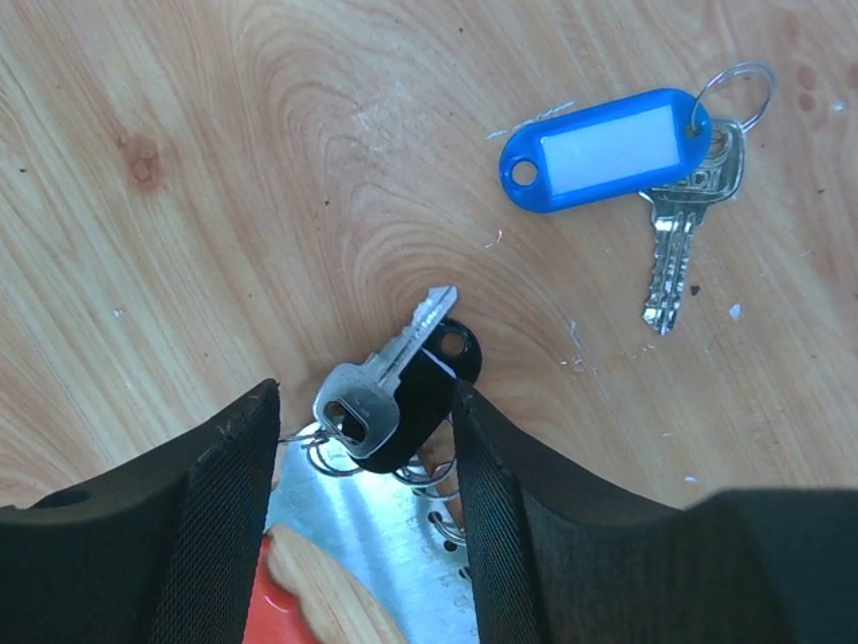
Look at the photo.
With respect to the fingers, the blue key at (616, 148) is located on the right.
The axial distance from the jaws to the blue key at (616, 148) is four centimetres.
